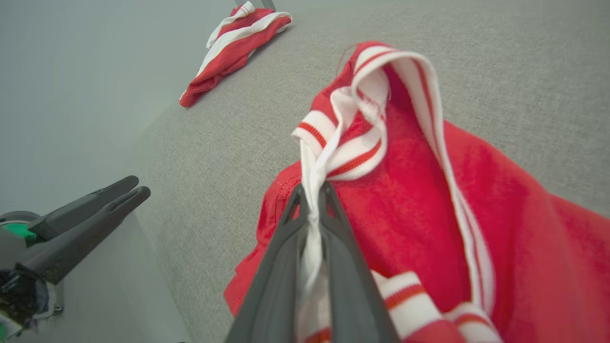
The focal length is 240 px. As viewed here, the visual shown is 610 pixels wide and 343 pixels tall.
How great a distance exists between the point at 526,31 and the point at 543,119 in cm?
10.9

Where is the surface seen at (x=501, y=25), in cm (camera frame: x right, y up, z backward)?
(19.0, 14.0, -21.6)

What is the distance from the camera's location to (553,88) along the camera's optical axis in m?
0.16

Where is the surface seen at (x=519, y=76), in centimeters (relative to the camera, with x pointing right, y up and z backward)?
(16.8, 7.4, -17.5)

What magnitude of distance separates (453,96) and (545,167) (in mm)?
83

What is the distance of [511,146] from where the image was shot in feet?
0.51

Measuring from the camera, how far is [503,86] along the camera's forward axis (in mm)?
177

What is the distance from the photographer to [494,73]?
0.611 ft

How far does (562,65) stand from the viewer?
6.46 inches

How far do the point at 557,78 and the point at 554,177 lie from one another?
0.275ft

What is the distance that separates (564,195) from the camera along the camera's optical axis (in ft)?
0.41

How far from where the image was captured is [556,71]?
0.16 meters

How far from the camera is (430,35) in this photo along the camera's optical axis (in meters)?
0.25

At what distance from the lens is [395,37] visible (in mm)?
276

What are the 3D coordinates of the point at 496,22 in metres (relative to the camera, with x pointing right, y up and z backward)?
(0.191, 0.148, -0.223)
